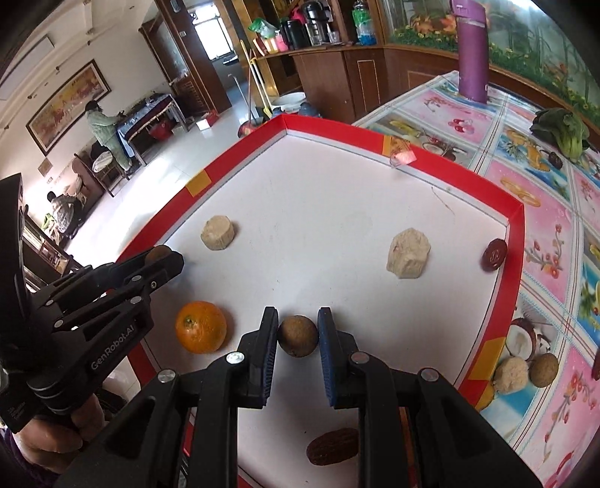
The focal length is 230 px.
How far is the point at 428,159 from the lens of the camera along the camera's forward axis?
0.156 m

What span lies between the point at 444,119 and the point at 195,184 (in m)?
0.329

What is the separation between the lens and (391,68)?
0.926 metres

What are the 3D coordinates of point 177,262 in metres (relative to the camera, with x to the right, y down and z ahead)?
(-0.091, 0.006, 0.158)

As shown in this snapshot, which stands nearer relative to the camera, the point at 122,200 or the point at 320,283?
the point at 320,283

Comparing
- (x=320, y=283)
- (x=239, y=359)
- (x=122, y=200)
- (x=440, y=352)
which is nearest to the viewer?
(x=239, y=359)

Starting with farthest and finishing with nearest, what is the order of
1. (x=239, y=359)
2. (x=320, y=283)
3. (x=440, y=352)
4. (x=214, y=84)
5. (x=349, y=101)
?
(x=214, y=84), (x=349, y=101), (x=320, y=283), (x=440, y=352), (x=239, y=359)

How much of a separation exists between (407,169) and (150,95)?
4802 millimetres

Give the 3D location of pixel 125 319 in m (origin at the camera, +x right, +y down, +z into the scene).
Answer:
(-0.083, 0.031, 0.085)

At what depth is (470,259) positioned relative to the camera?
127mm

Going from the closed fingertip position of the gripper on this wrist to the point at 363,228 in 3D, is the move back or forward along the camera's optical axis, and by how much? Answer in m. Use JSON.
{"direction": "forward", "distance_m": 0.030}

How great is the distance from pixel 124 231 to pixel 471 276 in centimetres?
248.0

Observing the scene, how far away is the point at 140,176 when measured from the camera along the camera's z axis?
2472mm

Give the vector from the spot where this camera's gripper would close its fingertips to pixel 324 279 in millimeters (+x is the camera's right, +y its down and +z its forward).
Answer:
(16, -20, 15)

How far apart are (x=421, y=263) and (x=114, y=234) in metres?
2.633

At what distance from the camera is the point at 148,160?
272.2 cm

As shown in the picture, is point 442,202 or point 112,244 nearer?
point 442,202

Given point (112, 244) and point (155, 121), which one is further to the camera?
point (155, 121)

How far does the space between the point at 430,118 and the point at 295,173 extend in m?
0.216

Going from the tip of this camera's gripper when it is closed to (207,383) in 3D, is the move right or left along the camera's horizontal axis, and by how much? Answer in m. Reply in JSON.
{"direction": "left", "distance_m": 0.031}

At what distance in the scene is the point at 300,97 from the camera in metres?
1.469

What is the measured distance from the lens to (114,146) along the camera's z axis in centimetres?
227.0

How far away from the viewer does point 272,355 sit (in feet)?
0.314

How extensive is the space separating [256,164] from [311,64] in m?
1.427

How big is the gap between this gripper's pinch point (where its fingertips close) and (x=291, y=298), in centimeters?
1.6

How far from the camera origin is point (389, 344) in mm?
115

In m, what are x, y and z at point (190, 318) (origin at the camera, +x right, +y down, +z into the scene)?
(-0.061, 0.036, 0.118)
